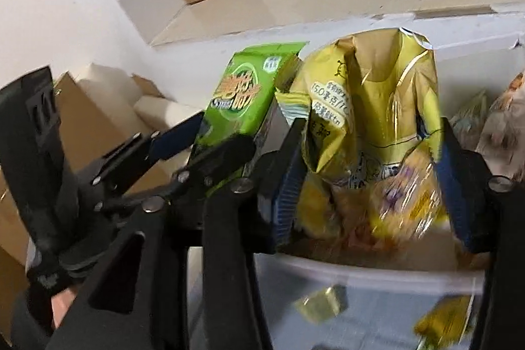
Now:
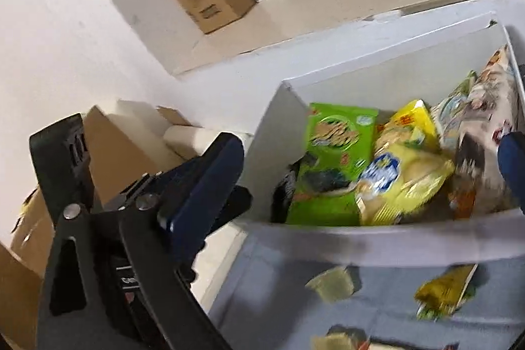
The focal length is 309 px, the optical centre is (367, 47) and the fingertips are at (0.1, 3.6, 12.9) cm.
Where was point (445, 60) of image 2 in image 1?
[459, 74]
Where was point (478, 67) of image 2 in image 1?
[493, 86]
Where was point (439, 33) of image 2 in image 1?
[460, 48]
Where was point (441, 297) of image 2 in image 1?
[442, 332]
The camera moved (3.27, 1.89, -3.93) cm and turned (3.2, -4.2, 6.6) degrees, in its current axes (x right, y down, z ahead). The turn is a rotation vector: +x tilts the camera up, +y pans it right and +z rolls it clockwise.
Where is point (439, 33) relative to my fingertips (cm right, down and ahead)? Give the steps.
Match in image 1: (460, 48)
Lens distortion: small
With the camera's turn undone = (460, 48) rotated by (-3.2, 4.2, -6.6) degrees = (486, 53)
Shift in x = 486 - 439 = 47 px
Pixels from centre = 486 - 367 = 119 px
Depth = (focal length × move right - pixels from centre × move ahead) / shift = (309 × 3.27 - 119 × (-3.93)) / 47 = (1010.43 - (-467.67)) / 47 = 1478.1 / 47 = 31.4 cm
Right of the camera ≈ 7.5 cm
Down from the camera ≈ -1.4 cm
From the fingertips = (right, down, depth) - fingertips = (7.5, -1.4, 31.4) - (0.1, 3.6, 12.9) = (7.4, -5.0, 18.5) cm
Between the fingers? no
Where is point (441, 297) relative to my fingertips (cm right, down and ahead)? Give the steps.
Match in image 1: (442, 332)
Lens distortion: too large to triangulate
Estimated depth ≈ 16.8 cm
Right of the camera ≈ 5.5 cm
Down from the camera ≈ 18.5 cm
From the fingertips = (right, down, depth) - fingertips = (5.5, 18.5, 16.8) - (0.1, 3.6, 12.9) = (5.4, 14.9, 3.9) cm
Between the fingers? no
